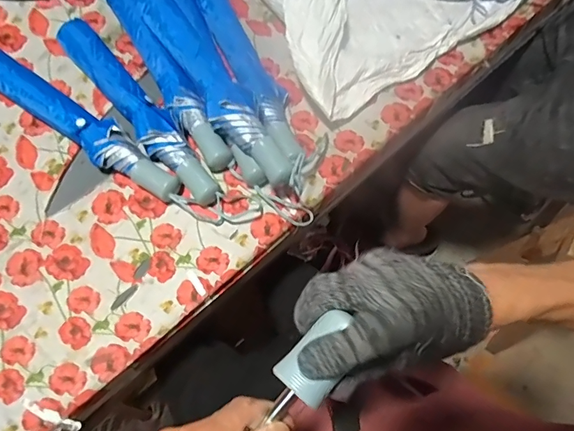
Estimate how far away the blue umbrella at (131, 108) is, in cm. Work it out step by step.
Opposite edges: (68, 20), (214, 203)
Actual size ≈ 33.1 cm
Apparent size = √((214 − 68)² + (203 − 20)²) = 234 px
Focal length ≈ 420 px
Distance from the camera = focal length × actual size / apparent size = 420 × 33.1 / 234 = 59.4 cm
